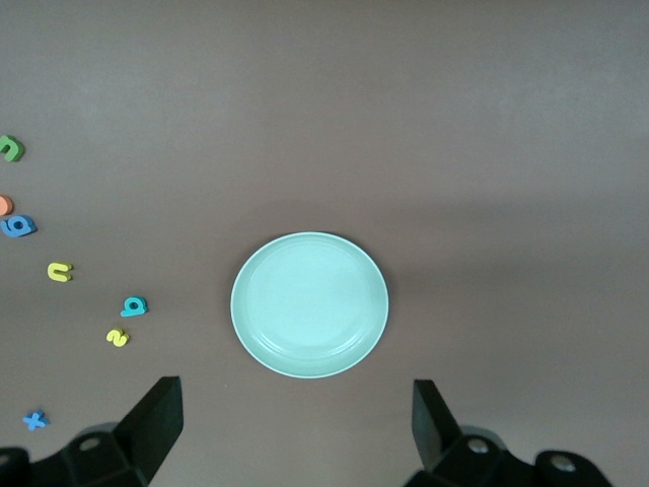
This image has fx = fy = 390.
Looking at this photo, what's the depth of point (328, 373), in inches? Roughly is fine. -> 20 in, roughly.
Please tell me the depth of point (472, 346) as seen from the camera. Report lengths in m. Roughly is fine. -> 0.54 m.
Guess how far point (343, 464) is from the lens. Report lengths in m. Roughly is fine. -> About 0.59 m.
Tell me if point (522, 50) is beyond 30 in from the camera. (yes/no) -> no
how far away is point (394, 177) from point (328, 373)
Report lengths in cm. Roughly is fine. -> Best guess: 27 cm.
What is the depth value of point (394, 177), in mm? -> Approximately 480 mm.
